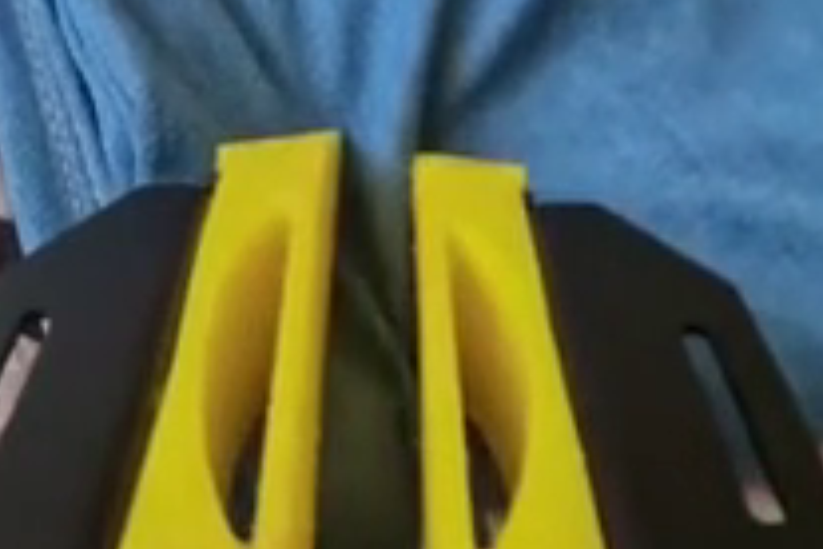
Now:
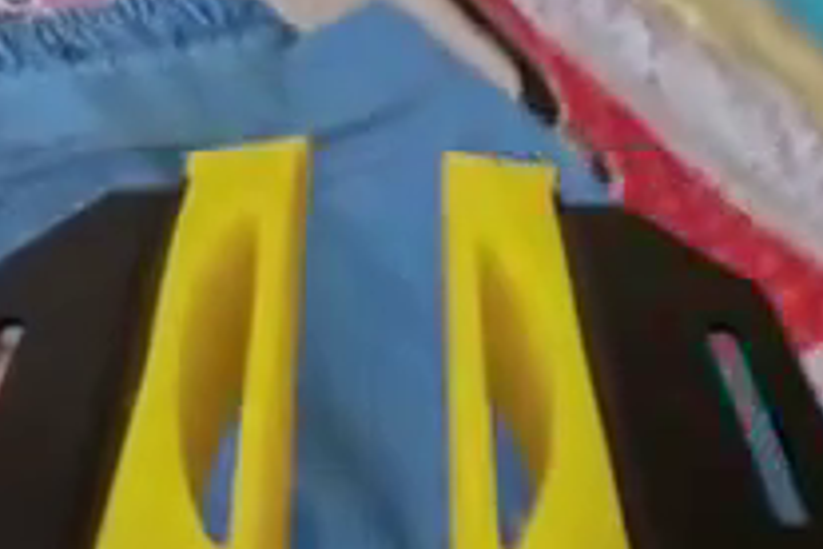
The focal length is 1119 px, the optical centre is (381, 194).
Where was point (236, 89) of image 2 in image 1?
out of view
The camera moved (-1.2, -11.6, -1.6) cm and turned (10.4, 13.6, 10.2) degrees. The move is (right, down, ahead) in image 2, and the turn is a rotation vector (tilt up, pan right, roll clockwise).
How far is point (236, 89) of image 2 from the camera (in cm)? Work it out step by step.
Same point in image 1: out of view, so can't triangulate
Depth ≈ 42.5 cm
